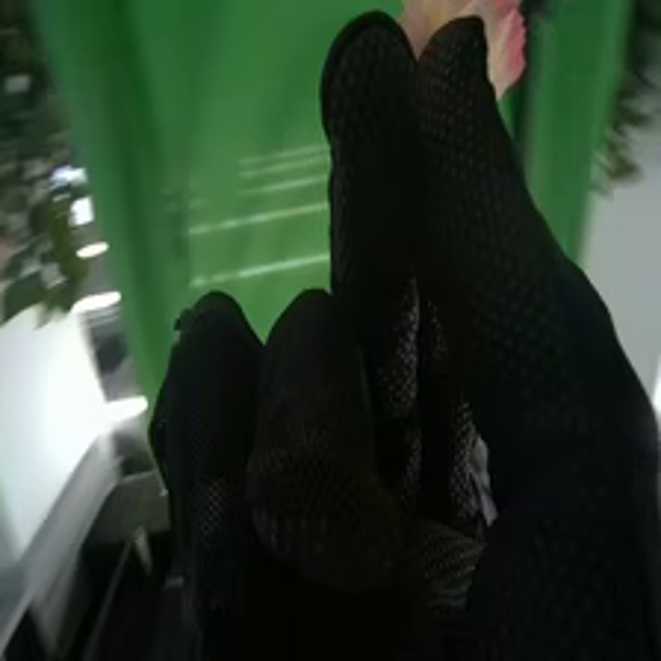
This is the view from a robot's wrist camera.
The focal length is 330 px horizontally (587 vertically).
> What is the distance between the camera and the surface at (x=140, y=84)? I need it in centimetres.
116.2 centimetres
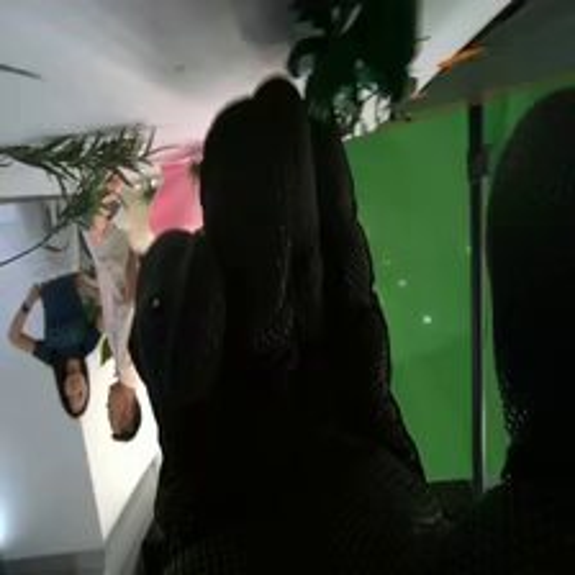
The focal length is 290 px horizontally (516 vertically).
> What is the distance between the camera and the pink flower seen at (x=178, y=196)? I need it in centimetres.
22.2 centimetres
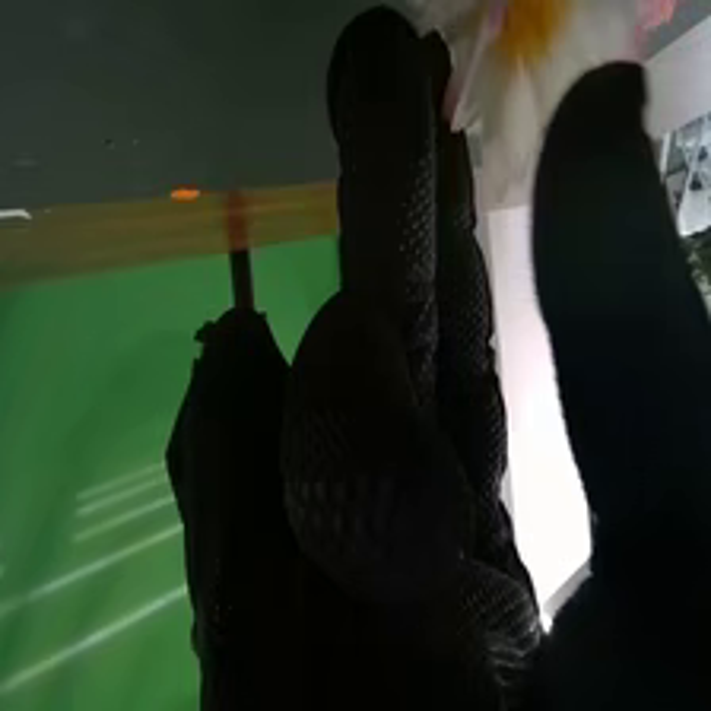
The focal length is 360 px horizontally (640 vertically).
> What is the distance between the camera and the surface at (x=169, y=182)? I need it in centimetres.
23.1 centimetres
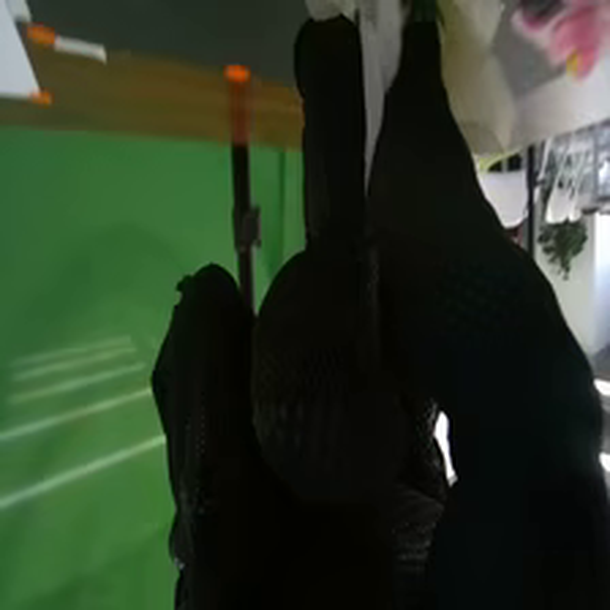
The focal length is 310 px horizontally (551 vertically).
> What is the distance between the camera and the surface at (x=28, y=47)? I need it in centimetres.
18.3 centimetres
